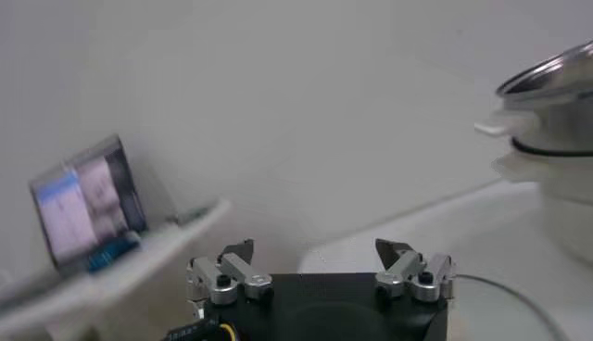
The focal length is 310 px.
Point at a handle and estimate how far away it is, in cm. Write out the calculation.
Location: (507, 122)
Edge pixels: (474, 126), (539, 119)
Size in pixels = √((539 - 474)² + (126 - 119)²) = 65 px
Actual size ≈ 7.2 cm
Distance from the camera = focal length · actual size / size in pixels = 310 · 7.2 / 65 = 34.3 cm
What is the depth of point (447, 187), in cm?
67.7
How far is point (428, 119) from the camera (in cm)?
65.4
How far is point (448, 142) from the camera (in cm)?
65.6
